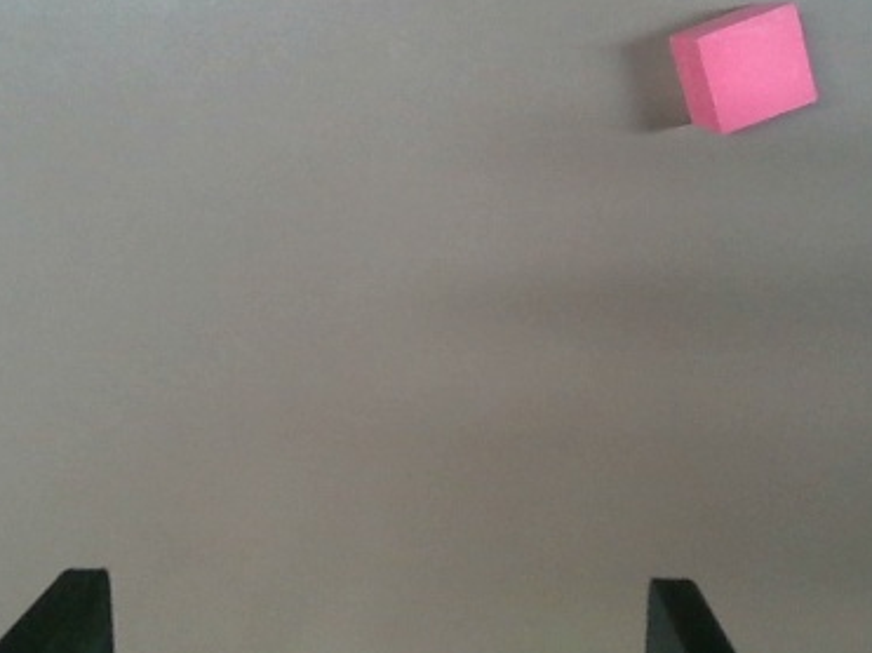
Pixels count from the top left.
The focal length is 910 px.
- breadth of the pink cube (millimeters): 72
- the pink cube depth (millimeters): 526
